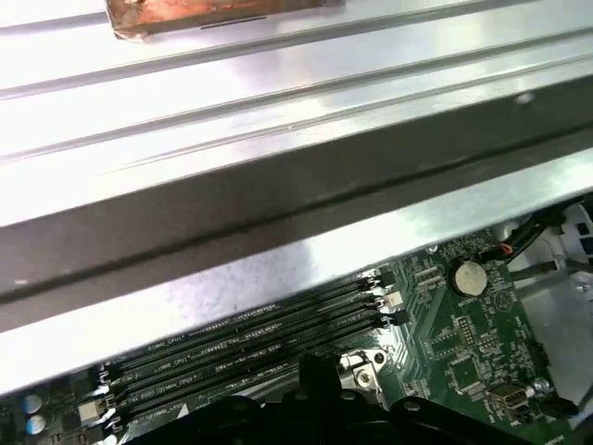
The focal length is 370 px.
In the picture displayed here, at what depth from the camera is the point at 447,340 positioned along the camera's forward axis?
20.8cm

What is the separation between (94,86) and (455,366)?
0.267 metres

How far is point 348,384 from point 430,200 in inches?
6.23

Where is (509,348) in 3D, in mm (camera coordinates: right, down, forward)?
(126, 71, 213)

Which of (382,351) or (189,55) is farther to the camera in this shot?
(189,55)

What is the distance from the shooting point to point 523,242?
0.774 ft

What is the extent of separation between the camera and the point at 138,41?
22.8 cm

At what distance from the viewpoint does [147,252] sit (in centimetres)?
4.5

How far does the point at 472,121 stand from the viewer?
5.6cm

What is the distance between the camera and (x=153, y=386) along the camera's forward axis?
178 millimetres

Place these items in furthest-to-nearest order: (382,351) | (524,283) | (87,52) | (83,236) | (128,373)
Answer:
(524,283) > (87,52) > (382,351) > (128,373) > (83,236)

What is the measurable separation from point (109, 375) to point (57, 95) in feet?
0.527

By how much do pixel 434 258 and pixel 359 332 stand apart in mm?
63

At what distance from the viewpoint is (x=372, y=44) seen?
0.248 m

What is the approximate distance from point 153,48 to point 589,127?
0.237 meters

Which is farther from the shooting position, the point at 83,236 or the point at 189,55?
the point at 189,55

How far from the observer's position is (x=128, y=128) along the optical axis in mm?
212

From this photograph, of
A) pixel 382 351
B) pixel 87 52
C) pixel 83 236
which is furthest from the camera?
pixel 87 52

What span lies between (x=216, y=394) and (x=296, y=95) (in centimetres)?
17.8

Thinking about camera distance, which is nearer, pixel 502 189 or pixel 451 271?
pixel 502 189

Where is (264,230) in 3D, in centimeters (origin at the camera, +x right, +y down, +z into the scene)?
(-0.4, 0.0, 4.9)

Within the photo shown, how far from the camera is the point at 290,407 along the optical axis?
0.337ft

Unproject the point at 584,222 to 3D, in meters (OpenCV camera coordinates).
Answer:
(0.187, -0.004, 0.235)
